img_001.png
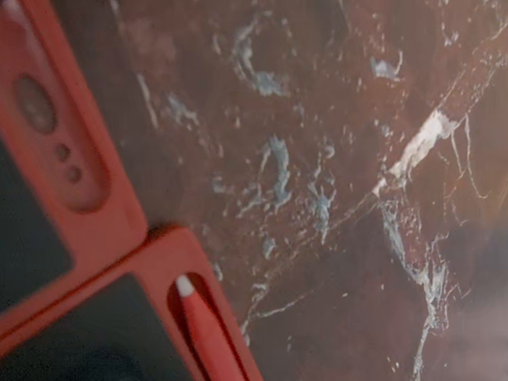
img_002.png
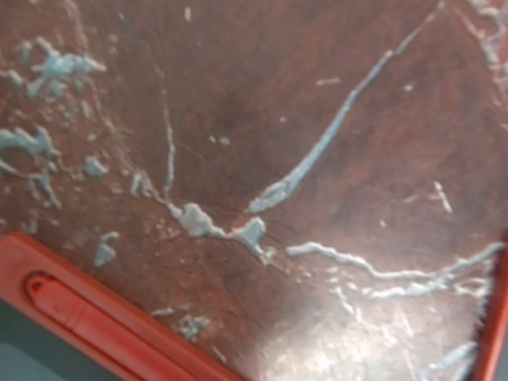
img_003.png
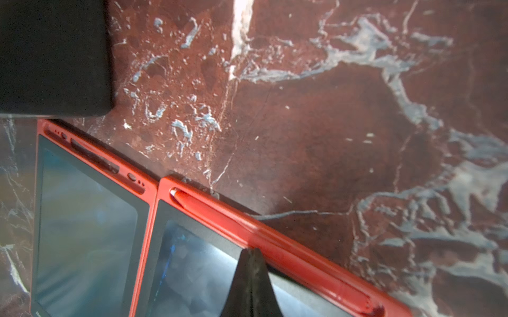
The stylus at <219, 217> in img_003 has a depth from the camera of 10.4 cm.
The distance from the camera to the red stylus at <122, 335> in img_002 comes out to 8.9 cm.
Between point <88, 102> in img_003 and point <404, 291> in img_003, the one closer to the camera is point <404, 291> in img_003.
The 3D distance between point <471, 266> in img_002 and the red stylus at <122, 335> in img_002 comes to 9.1 cm.
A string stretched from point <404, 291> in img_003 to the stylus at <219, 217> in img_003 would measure 9.3 cm.
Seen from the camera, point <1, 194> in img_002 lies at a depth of 8.4 cm.
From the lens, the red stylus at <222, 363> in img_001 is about 10.2 cm away.
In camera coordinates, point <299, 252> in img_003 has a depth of 9.1 cm.
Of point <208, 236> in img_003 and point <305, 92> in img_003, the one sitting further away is point <208, 236> in img_003.
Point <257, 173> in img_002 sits 8.8 cm from the camera.
